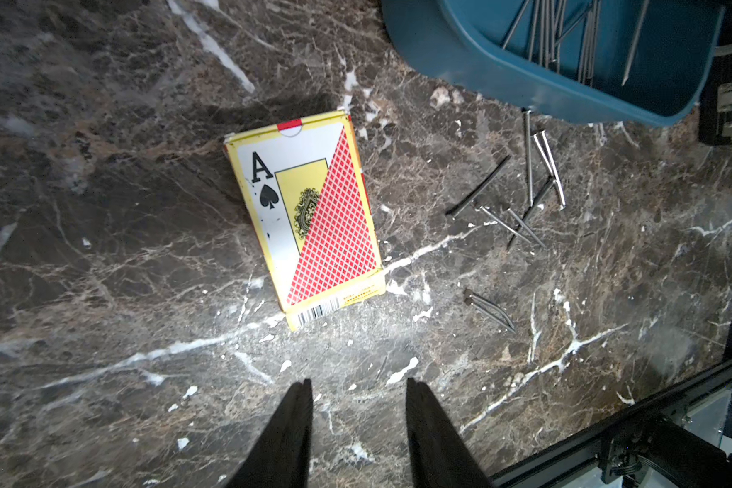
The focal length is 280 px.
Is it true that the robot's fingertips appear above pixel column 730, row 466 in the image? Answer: yes
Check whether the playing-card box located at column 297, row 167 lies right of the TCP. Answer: no
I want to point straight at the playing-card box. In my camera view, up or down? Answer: up
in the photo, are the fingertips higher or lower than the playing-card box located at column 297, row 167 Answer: lower
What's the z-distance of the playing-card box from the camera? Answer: 14.7 cm
